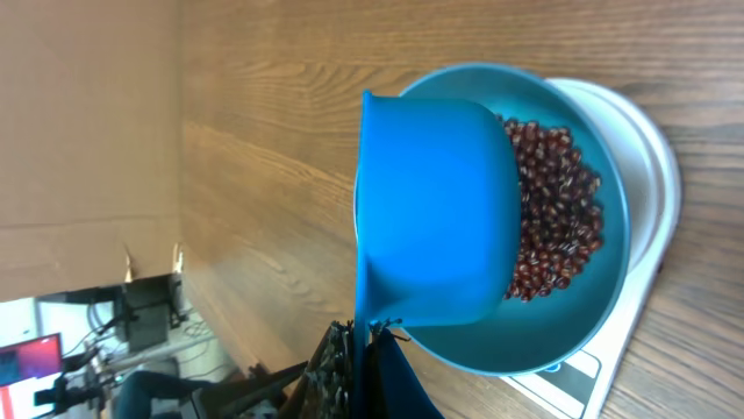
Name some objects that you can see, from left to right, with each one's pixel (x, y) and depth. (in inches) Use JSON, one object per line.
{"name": "computer monitor", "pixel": [40, 357], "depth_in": 96.8}
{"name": "teal bowl", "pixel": [519, 336], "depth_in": 8.5}
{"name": "white kitchen scale", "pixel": [578, 386], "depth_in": 9.7}

